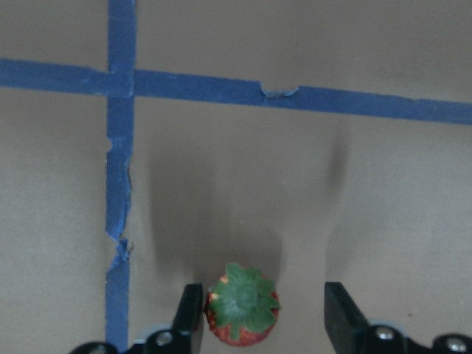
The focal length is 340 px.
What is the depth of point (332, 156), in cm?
15.2
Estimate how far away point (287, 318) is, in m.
0.169
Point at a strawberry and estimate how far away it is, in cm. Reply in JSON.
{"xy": [241, 306], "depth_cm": 12.9}
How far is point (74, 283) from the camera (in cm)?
14.2
